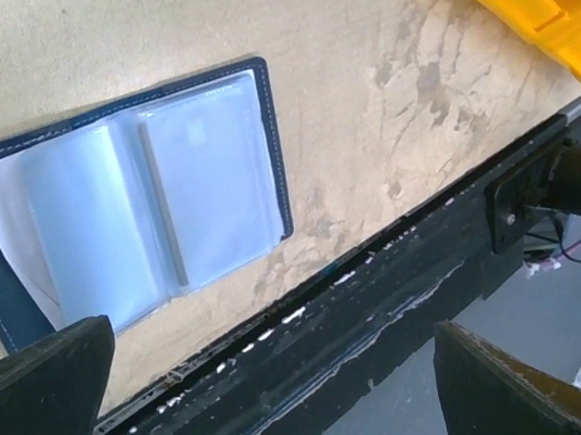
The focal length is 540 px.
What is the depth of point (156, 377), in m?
0.295
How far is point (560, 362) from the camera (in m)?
0.681
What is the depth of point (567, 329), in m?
0.662
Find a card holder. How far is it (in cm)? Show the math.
Pixel: (137, 161)
Edge pixels: (70, 120), (138, 318)
Size in pixels = √((138 − 70)² + (318 − 120)²) = 209 px
True size ≈ 9.4 cm
Distance = focal length × true size ÷ size in pixels = 540 × 9.4 ÷ 209 = 24.3 cm
